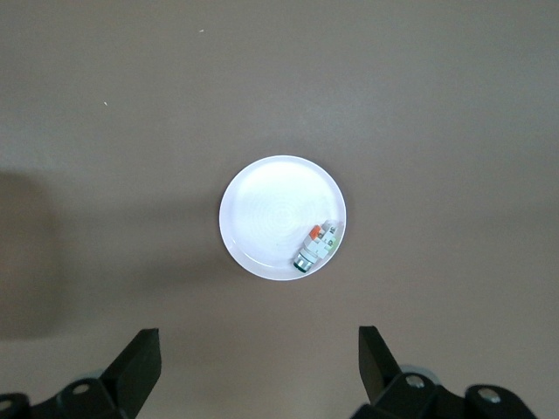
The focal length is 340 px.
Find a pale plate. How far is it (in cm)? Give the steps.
Pixel: (282, 195)
Endpoints: (219, 217), (345, 217)
Size in pixels = 345 − 219 = 126 px
True size ≈ 18.4 cm
Distance = focal length × true size / size in pixels = 340 × 18.4 / 126 = 49.7 cm
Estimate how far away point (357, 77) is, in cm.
48.2
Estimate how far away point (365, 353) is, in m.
0.136
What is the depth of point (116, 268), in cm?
50.6
